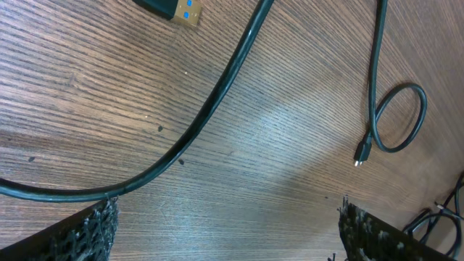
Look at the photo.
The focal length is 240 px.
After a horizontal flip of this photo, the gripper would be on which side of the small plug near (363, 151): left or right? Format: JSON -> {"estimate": "right"}
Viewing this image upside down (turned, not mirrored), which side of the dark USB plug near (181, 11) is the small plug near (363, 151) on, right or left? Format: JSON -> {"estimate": "left"}
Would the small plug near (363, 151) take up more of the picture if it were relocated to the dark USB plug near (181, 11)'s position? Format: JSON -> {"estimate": "yes"}
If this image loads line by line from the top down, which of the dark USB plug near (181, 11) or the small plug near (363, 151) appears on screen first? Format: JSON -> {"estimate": "the dark USB plug"}
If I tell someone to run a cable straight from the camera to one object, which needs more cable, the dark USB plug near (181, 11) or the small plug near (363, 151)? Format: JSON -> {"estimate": "the small plug"}
